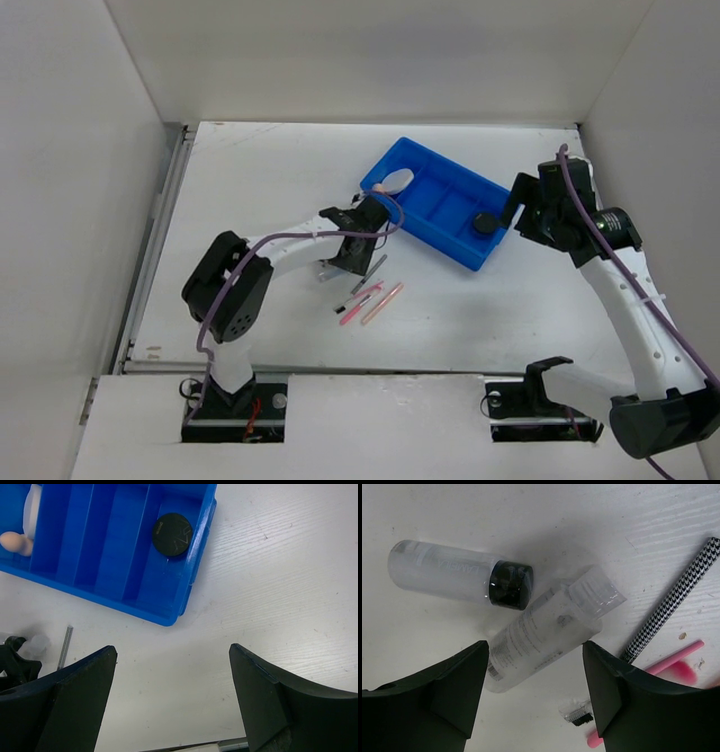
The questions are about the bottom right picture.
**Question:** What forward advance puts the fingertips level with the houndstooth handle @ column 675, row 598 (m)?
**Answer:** Around 0.012 meters

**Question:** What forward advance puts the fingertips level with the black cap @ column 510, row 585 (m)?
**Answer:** Around 0.018 meters

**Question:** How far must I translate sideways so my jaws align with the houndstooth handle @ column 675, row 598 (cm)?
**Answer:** Right 8.7 centimeters

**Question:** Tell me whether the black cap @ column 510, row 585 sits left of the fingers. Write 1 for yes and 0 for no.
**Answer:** 1

